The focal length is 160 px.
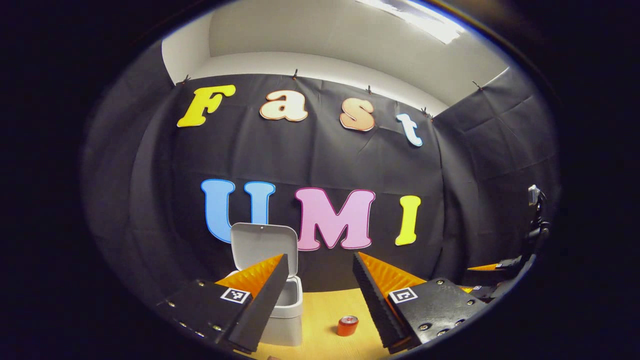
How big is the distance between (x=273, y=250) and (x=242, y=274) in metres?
0.330

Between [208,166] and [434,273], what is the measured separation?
148.2 cm

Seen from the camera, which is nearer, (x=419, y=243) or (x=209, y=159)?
(x=209, y=159)

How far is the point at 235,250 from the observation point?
0.373 meters

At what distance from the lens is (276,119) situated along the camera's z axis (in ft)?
2.279

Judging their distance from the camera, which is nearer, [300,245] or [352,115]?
[300,245]

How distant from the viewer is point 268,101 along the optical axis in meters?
0.707

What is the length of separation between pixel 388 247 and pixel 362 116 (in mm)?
793

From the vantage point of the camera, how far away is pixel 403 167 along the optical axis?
761 millimetres

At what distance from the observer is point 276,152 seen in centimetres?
66.8

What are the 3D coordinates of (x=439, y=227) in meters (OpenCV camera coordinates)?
(0.720, 0.293, 0.742)

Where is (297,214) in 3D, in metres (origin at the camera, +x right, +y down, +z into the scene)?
(-0.095, 0.139, 0.647)

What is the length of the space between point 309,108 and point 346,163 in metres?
0.380

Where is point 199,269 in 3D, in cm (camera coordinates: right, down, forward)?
(-61.3, 48.5, 51.7)

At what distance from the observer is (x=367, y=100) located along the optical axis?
825 millimetres

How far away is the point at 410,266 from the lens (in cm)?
69.8

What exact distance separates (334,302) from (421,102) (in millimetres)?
1647

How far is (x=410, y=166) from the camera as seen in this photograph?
769 millimetres

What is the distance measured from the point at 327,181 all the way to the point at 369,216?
26.1 cm

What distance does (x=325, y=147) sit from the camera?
722mm

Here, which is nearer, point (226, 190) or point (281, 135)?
point (226, 190)
